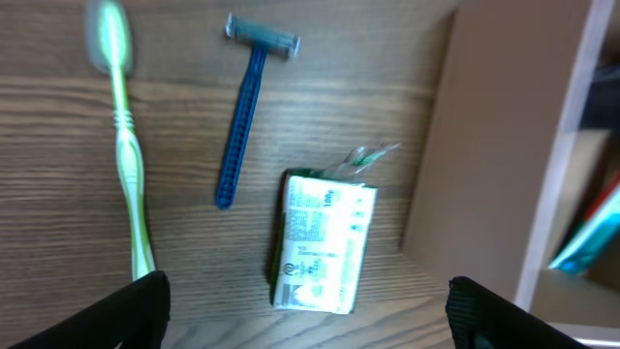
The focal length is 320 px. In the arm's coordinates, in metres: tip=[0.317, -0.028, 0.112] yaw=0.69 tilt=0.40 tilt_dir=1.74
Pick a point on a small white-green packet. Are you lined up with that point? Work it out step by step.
Small white-green packet: pixel (327, 206)
Going straight down, the gripper lands at: (272, 206)
Offset right in the image: about 0.032 m
Offset up in the image: about 0.004 m
Image right, in the arm's axes = (cos(yaw), sin(yaw)) = (cos(0.69), sin(0.69)) = (0.771, 0.637)
Image up, in the arm's axes = (-sin(yaw), cos(yaw)) = (-0.637, 0.771)
Move = offset right * image right + offset up * image up = 0.032 * (0.771, 0.637) + 0.004 * (-0.637, 0.771) = (0.022, 0.023) m
New position = tip + move = (0.317, -0.028) + (0.022, 0.023) = (0.339, -0.005) m
Distance to move = sqrt(0.022^2 + 0.023^2) = 0.032 m
Lined up (within 0.02 m)? 0.032 >= 0.02, so no
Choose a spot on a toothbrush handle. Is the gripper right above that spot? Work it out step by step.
Toothbrush handle: pixel (130, 165)
Going straight down, the gripper lands at: (272, 206)
Offset right in the image: about -0.082 m
Offset up in the image: about 0.029 m
Image right, in the arm's axes = (cos(yaw), sin(yaw)) = (cos(0.69), sin(0.69)) = (0.771, 0.637)
Image up, in the arm's axes = (-sin(yaw), cos(yaw)) = (-0.637, 0.771)
Move = offset right * image right + offset up * image up = -0.082 * (0.771, 0.637) + 0.029 * (-0.637, 0.771) = (-0.082, -0.030) m
New position = tip + move = (0.317, -0.028) + (-0.082, -0.030) = (0.235, -0.058) m
Distance to move = sqrt((-0.082)^2 + (-0.030)^2) = 0.087 m
Lined up (within 0.02 m)? 0.087 >= 0.02, so no
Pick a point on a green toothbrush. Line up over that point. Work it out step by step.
Green toothbrush: pixel (108, 37)
Going straight down, the gripper lands at: (272, 206)
Offset right in the image: about -0.087 m
Offset up in the image: about 0.098 m
Image right, in the arm's axes = (cos(yaw), sin(yaw)) = (cos(0.69), sin(0.69)) = (0.771, 0.637)
Image up, in the arm's axes = (-sin(yaw), cos(yaw)) = (-0.637, 0.771)
Move = offset right * image right + offset up * image up = -0.087 * (0.771, 0.637) + 0.098 * (-0.637, 0.771) = (-0.130, 0.020) m
New position = tip + move = (0.317, -0.028) + (-0.130, 0.020) = (0.187, -0.008) m
Distance to move = sqrt((-0.130)^2 + 0.020^2) = 0.132 m
Already lined up (within 0.02 m)? 0.132 >= 0.02, so no
